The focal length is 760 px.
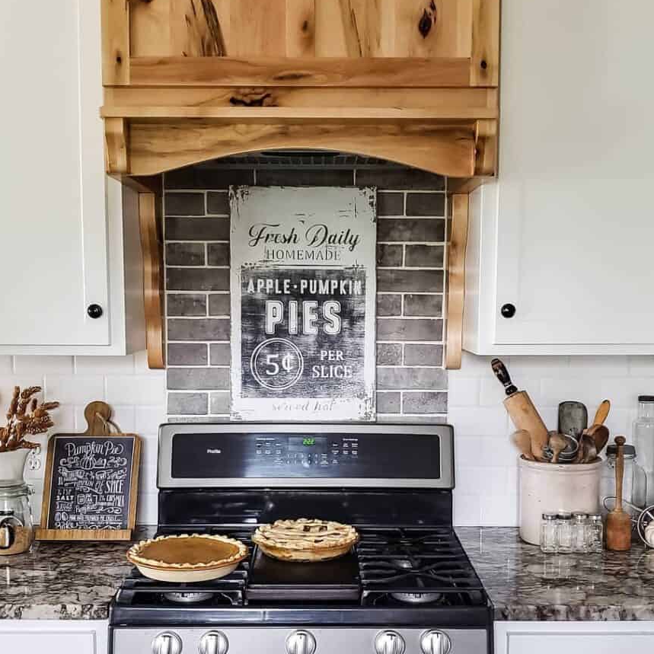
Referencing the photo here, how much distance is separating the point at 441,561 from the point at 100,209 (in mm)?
1178

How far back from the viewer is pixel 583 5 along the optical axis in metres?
1.76

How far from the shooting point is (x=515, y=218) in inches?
70.6

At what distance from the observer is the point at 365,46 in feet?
5.43

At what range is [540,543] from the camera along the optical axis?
6.60 feet

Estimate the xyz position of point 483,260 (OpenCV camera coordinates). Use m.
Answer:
(0.38, -0.16, 1.82)

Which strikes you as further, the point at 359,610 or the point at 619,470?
the point at 619,470

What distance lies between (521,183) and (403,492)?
0.91 metres

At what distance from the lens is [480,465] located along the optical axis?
7.31 ft

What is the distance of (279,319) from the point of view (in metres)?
2.18

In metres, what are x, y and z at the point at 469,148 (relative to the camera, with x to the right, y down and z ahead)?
(0.32, -0.40, 1.70)

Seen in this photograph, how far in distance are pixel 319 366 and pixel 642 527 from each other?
38.4 inches

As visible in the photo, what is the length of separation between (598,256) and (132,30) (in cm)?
118

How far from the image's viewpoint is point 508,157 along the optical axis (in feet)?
5.84

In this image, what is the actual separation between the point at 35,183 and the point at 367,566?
1.20m

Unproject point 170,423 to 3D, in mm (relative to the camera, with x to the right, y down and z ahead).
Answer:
(-447, 276, 2169)

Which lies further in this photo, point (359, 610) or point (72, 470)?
point (72, 470)

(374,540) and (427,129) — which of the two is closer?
(427,129)

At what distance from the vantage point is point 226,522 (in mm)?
2134

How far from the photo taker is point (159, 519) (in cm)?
215

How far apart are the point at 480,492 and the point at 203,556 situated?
2.86 feet
